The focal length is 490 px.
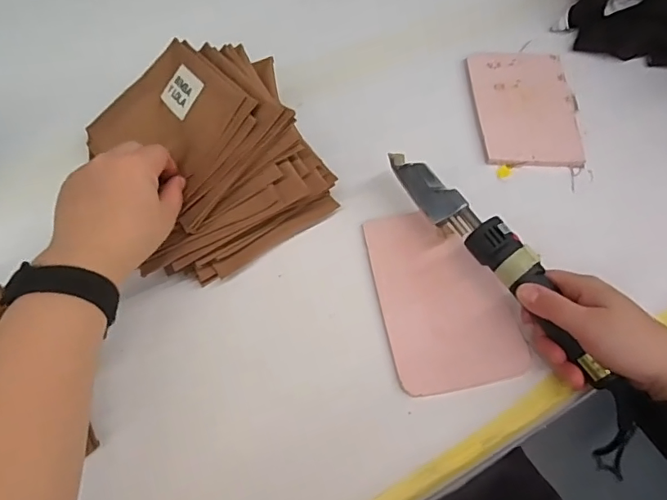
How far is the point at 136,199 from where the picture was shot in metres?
0.366

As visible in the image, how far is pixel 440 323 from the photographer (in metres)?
0.437

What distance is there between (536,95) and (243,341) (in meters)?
0.440

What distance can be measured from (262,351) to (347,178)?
21.0 cm

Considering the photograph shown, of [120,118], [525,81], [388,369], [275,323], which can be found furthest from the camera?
[525,81]

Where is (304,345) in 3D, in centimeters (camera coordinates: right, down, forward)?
(-2.7, 8.8, 45.9)

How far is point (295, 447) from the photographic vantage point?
0.434 meters

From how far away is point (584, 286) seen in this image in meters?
0.396

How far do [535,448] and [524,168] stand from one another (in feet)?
1.358

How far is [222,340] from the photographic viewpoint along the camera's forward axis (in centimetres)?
46.9

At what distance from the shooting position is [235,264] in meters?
0.457

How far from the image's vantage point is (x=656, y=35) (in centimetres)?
59.7

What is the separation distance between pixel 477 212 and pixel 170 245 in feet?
1.020

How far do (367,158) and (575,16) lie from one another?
341mm

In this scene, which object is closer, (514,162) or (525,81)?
(514,162)

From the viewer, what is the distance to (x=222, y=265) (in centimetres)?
45.2

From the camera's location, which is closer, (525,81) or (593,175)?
(593,175)

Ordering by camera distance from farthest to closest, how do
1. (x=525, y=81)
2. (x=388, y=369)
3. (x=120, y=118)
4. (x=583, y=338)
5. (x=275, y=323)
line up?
1. (x=525, y=81)
2. (x=120, y=118)
3. (x=275, y=323)
4. (x=388, y=369)
5. (x=583, y=338)

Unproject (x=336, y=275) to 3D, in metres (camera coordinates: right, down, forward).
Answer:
(0.003, 0.025, 0.472)

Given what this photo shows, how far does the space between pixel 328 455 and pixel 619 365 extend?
24.2 cm

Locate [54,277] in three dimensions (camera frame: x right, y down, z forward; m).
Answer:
(-0.177, 0.017, 0.314)

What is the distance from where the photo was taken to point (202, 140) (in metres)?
0.452

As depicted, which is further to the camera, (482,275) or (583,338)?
(482,275)
